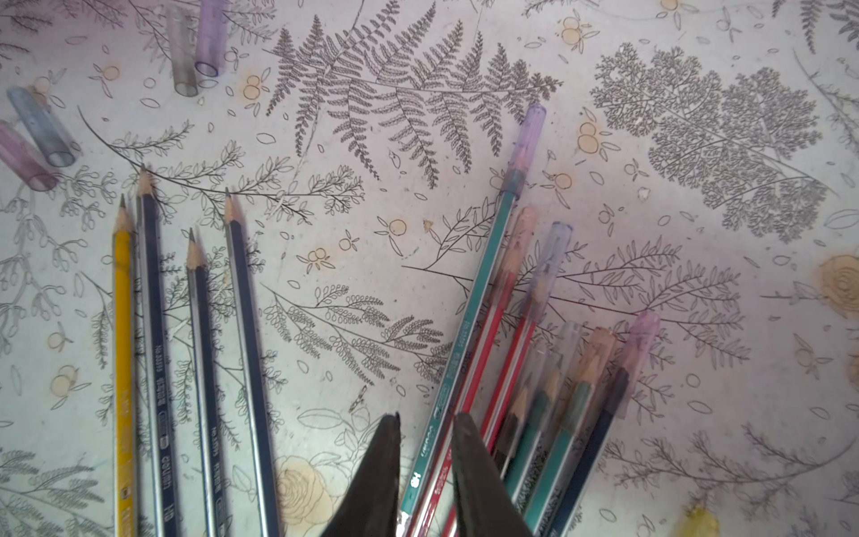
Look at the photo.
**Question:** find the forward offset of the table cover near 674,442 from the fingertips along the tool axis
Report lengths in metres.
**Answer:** 0.029 m.

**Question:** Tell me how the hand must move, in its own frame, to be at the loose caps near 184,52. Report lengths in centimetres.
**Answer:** 13.4 cm to the left, 11.1 cm up and 13.3 cm forward.

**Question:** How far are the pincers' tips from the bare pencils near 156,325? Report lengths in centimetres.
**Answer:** 13.7 cm.

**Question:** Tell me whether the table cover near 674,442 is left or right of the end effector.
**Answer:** Right.

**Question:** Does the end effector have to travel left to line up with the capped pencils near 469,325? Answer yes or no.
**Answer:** No.

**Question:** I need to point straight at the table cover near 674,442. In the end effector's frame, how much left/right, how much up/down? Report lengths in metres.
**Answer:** 0.115 m to the right and 0.044 m down.

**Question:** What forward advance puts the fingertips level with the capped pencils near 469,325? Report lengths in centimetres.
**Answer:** 5.0 cm.

